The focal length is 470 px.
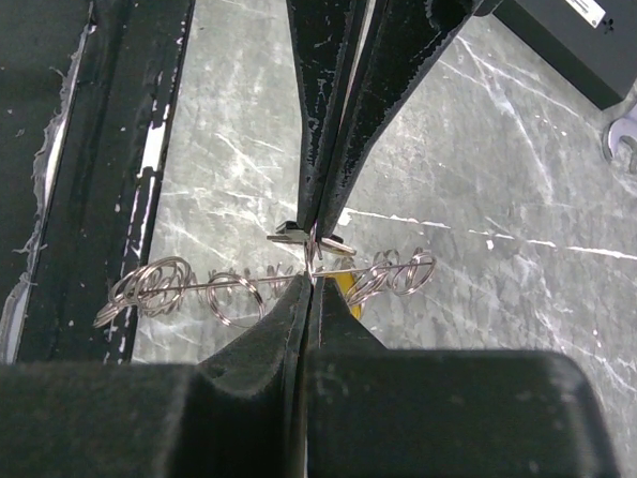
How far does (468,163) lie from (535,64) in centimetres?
11.9

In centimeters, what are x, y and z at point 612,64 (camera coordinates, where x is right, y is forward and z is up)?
(25.6, 38.9, 15.1)

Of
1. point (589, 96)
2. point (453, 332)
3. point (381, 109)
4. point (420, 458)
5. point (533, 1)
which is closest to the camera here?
point (420, 458)

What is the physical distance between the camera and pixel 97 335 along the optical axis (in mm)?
300

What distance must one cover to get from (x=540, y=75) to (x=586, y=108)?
0.054m

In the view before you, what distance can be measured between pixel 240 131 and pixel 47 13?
147 mm

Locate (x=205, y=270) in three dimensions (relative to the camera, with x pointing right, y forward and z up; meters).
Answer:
(-0.077, 0.321, -0.022)

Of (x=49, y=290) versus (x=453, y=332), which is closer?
(x=49, y=290)

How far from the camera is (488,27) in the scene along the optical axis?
1.293 ft

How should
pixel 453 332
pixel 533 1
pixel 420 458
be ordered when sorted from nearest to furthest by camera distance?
pixel 420 458 < pixel 453 332 < pixel 533 1

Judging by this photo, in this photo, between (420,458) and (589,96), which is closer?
(420,458)

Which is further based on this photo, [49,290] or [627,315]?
[627,315]

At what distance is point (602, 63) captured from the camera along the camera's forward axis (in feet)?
1.268

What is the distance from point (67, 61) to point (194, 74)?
81 mm

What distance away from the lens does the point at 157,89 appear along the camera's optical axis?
1.070 feet

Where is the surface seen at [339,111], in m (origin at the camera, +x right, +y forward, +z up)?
(0.005, 0.113, 0.031)

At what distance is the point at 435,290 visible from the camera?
1.168ft

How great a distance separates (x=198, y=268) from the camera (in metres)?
0.320

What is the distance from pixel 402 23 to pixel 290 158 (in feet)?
0.823

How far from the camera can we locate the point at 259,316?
325 millimetres

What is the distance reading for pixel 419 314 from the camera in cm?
35.1

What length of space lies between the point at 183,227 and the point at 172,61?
0.119 metres

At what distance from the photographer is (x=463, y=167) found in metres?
0.373
